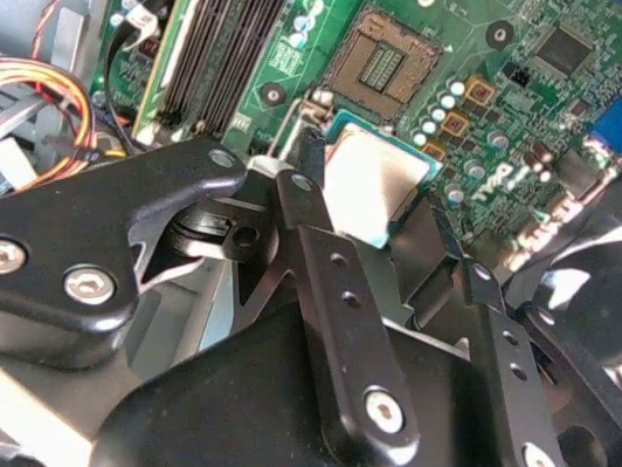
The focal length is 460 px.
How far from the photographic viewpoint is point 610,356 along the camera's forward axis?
5.95 inches

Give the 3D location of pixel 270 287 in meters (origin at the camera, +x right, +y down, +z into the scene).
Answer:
(-0.008, 0.011, 0.097)

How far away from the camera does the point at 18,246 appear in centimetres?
6.6

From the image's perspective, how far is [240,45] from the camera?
8.00 inches

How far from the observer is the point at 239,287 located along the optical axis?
0.110m

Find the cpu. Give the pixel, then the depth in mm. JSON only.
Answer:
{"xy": [370, 180], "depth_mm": 148}

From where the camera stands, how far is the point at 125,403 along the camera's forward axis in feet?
0.193

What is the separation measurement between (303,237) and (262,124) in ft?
0.509

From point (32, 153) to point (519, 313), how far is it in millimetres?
257

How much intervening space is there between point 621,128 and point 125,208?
213mm

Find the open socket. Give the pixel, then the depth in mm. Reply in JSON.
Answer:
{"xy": [382, 59], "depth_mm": 204}

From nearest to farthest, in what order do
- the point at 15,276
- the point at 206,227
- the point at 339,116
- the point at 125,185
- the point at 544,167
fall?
the point at 15,276, the point at 125,185, the point at 206,227, the point at 339,116, the point at 544,167

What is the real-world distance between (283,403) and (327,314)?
0.60 inches

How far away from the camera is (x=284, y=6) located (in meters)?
0.194

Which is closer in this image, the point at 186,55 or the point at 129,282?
the point at 129,282

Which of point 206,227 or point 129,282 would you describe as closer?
point 129,282

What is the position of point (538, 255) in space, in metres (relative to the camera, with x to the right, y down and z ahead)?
(0.103, 0.010, 0.204)

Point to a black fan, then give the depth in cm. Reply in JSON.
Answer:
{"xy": [613, 310], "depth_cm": 15.6}

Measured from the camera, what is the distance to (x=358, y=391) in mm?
64

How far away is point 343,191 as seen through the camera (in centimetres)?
14.9
